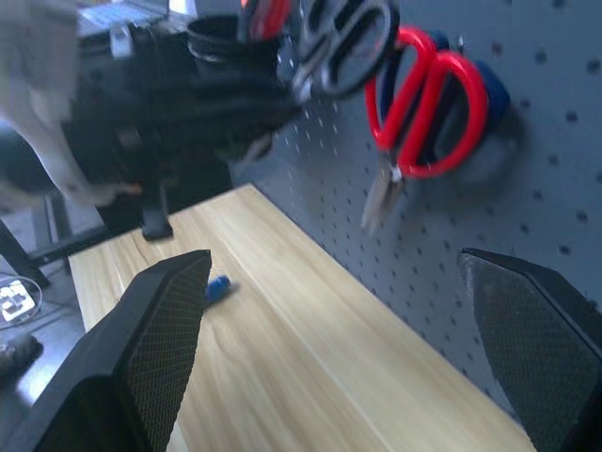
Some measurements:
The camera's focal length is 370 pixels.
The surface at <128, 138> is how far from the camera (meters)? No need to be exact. 0.17 meters.
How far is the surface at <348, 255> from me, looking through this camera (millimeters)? 422 millimeters.
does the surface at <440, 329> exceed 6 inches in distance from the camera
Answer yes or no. Yes.
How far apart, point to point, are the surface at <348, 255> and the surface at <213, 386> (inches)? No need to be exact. 8 inches.
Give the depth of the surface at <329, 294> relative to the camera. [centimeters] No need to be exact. 41 centimeters.
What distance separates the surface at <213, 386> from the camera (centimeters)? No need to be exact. 34 centimeters.
